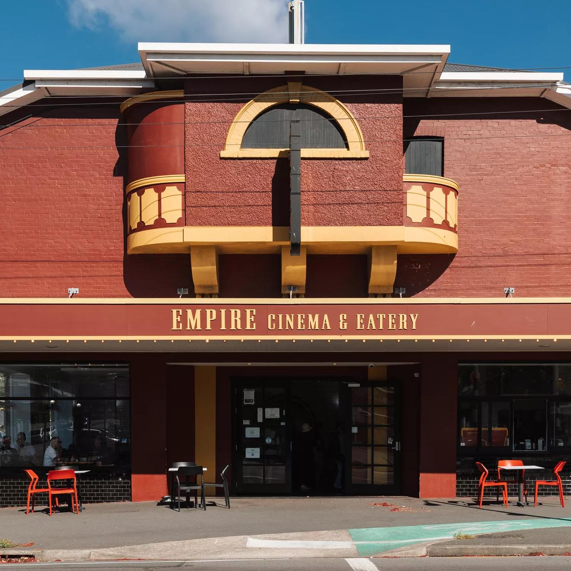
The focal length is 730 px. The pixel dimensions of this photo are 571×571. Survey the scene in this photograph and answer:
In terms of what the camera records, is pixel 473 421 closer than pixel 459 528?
No

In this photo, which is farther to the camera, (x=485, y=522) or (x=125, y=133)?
(x=125, y=133)

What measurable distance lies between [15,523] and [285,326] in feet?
20.5

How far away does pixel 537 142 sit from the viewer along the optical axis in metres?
16.5

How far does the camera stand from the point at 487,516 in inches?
541

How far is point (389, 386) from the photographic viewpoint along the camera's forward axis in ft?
55.2

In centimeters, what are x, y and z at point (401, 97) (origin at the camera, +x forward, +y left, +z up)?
(1554, -247, 401)

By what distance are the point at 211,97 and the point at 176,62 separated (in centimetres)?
102

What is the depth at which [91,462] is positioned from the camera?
1573cm

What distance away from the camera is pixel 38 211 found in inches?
633

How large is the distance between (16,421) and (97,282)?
3466 millimetres

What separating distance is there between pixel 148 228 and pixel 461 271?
6972mm

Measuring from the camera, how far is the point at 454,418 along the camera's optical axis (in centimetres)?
1589

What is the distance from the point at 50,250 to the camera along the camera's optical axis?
16.1 m

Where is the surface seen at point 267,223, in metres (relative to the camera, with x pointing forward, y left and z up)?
(15.20, 0.37, 1.30)

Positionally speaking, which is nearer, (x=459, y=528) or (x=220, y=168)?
(x=459, y=528)

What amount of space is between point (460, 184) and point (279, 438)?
708cm

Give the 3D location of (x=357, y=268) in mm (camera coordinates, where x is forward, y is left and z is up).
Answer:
(16216, -1604, 382)

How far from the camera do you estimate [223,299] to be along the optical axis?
13929mm

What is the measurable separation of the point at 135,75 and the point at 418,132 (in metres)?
6.42

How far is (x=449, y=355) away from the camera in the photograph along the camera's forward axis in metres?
16.0
